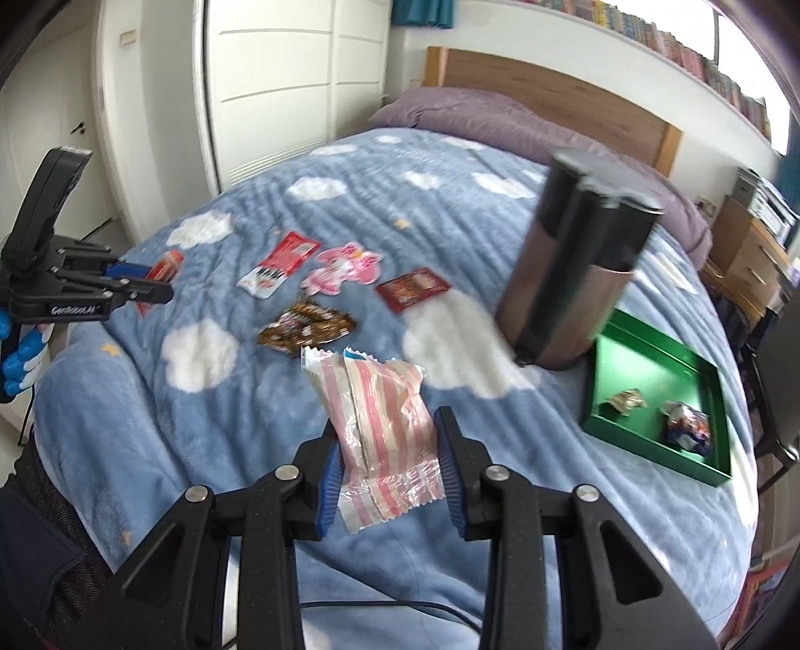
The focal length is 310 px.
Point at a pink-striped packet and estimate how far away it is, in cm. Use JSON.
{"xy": [376, 409], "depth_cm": 10.3}
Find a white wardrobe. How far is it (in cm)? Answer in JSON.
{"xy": [315, 80], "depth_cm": 103.4}
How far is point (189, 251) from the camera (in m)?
0.470
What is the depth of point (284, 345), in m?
0.328
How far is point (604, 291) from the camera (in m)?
0.250
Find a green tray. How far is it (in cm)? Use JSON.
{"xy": [631, 355], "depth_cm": 36.0}
